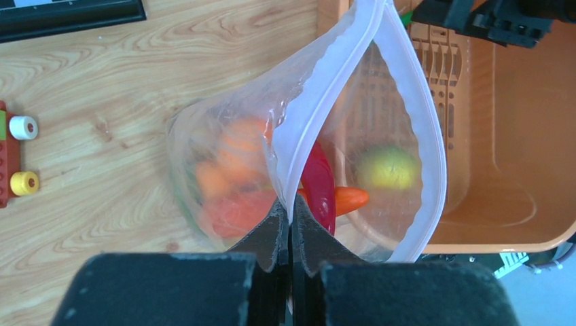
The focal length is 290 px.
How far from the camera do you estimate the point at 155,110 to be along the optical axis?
0.375 m

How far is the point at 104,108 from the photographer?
14.31 inches

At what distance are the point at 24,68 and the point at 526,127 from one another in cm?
62.4

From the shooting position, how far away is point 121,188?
1.194 ft

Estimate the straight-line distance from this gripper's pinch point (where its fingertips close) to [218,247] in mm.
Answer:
257

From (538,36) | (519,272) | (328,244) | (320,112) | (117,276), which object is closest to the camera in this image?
(117,276)

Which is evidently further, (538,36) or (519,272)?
(519,272)

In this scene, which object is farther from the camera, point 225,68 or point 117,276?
point 225,68

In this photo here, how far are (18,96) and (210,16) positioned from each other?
25.0 centimetres

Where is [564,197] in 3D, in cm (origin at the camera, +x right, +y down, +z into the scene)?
(29.2, 3.4, 31.3)

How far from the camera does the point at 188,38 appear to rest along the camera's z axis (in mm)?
386

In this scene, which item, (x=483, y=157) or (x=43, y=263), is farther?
(x=483, y=157)

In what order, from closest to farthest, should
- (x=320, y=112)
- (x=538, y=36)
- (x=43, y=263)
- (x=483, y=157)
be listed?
(x=320, y=112) → (x=538, y=36) → (x=43, y=263) → (x=483, y=157)

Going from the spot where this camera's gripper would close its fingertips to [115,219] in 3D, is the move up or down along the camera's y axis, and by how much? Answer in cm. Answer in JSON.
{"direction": "down", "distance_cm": 4.9}

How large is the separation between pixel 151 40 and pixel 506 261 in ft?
2.043

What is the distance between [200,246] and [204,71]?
9.08 inches

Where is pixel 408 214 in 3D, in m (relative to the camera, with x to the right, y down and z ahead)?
(0.067, 0.028, 0.171)

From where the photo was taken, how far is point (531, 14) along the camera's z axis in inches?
9.71

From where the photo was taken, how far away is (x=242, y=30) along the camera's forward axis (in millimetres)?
401

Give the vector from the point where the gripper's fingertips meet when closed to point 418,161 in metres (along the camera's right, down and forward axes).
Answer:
(0.071, -0.020, 0.013)

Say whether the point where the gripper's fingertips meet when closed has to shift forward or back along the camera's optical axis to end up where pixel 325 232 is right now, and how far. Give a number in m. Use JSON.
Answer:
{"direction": "back", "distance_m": 0.054}

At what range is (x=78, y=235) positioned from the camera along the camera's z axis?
13.88 inches

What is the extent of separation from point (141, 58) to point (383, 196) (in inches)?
13.81

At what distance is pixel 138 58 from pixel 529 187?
0.514 meters

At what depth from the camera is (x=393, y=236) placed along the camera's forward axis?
0.580 feet

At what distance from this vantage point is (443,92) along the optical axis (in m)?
0.436

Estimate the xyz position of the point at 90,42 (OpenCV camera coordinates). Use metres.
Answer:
(-0.254, -0.154, 0.363)
